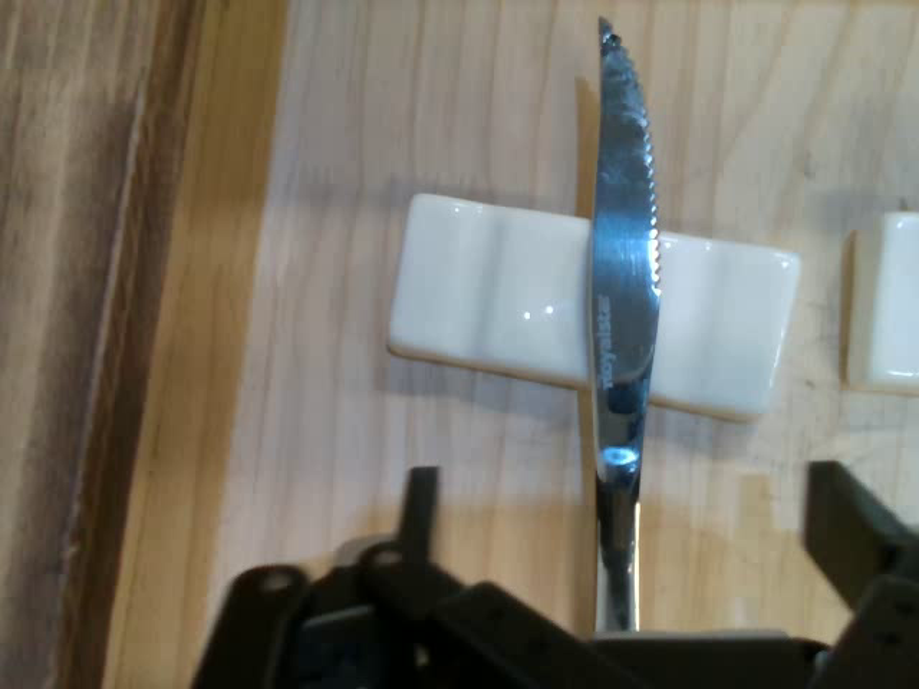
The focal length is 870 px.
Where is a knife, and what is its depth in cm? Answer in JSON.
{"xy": [621, 286], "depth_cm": 23.0}
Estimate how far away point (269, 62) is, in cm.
27.7
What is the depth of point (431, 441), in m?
0.253
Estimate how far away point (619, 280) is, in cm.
23.1
